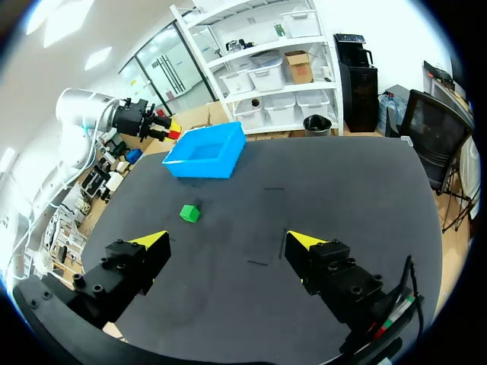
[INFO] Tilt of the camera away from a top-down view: 45 degrees
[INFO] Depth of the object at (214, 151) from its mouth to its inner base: 68 mm
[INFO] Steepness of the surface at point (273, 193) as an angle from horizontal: 0 degrees
